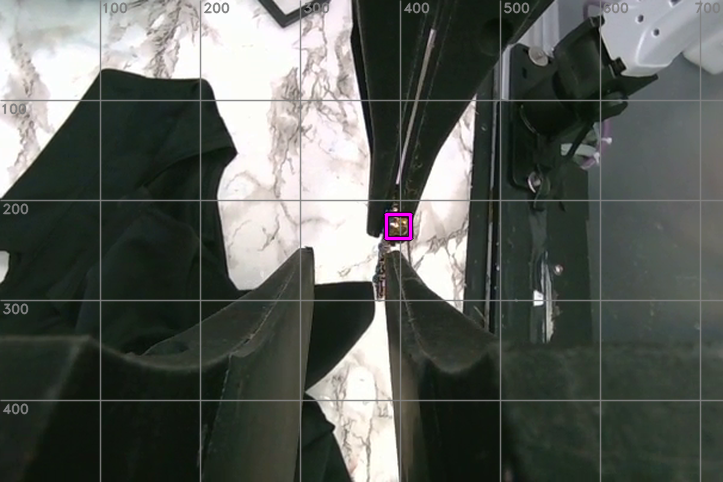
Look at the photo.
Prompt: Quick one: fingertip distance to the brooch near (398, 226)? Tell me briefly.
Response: About 19 mm.

